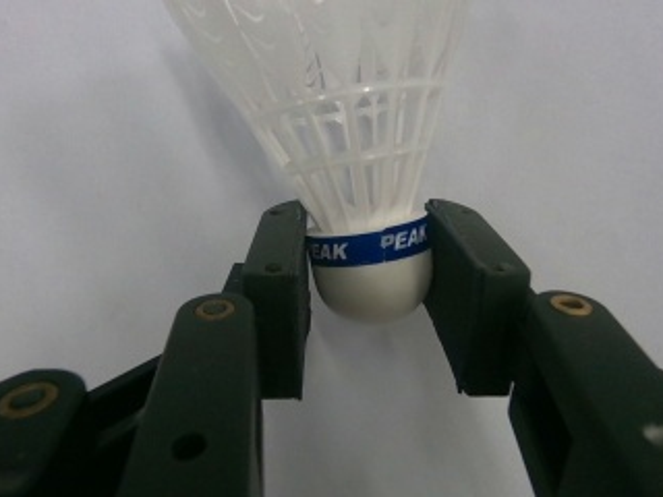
Find a white plastic shuttlecock and give the pixel. Answer in JSON.
=> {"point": [367, 156]}
Camera-to-point at (x=465, y=261) range? Use centimeters. Answer in JSON.
=> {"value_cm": 8.3}
